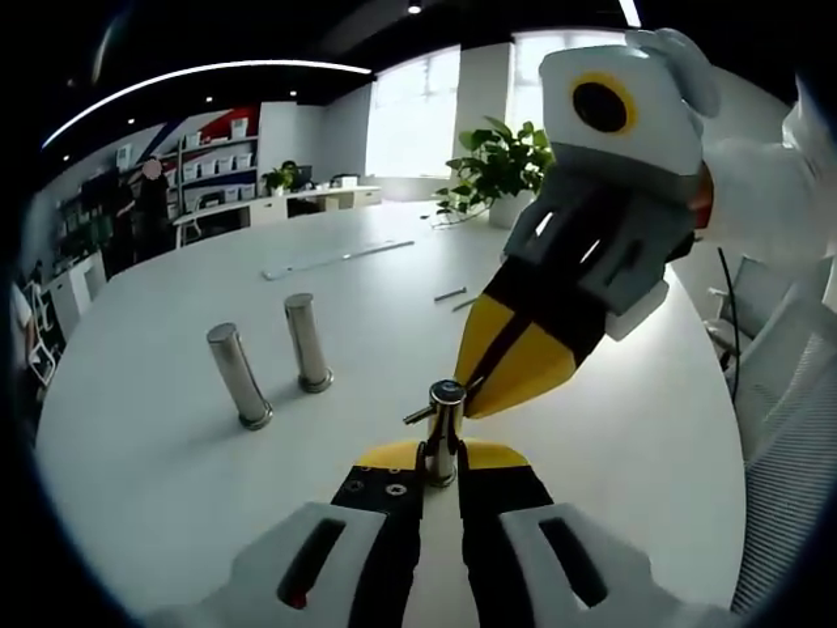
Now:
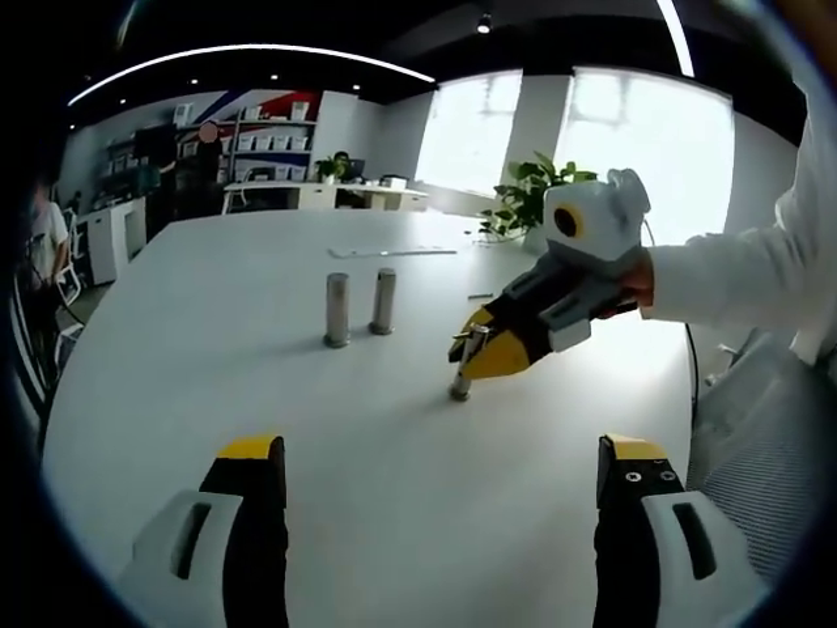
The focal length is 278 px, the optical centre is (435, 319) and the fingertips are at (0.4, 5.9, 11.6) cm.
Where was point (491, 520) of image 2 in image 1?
out of view
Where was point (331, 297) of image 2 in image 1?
[223, 362]
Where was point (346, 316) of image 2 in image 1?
[249, 384]
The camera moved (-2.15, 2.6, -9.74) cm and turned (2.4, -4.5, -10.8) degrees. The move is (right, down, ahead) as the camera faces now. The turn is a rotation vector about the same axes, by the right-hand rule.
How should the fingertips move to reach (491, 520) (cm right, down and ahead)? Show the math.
In image 1: out of view, so can't triangulate
Depth ~ 12.7 cm
Right of the camera ~ 3.2 cm
Down from the camera ~ 11.5 cm
From the fingertips = (right, down, depth) - fingertips = (3.2, 11.5, 12.7) - (0.4, 5.9, 11.6) = (2.8, 5.6, 1.1) cm
Between the fingers? no
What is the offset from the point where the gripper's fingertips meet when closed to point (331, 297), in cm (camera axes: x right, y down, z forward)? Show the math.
In image 1: (223, 362)
Lens distortion: too large to triangulate
Depth ~ 22.1 cm
Right of the camera ~ -8.7 cm
Down from the camera ~ -1.9 cm
From the fingertips = (right, down, depth) - fingertips = (-8.7, -1.9, 22.1) - (0.4, 5.9, 11.6) = (-9.1, -7.8, 10.5) cm
Between the fingers? no
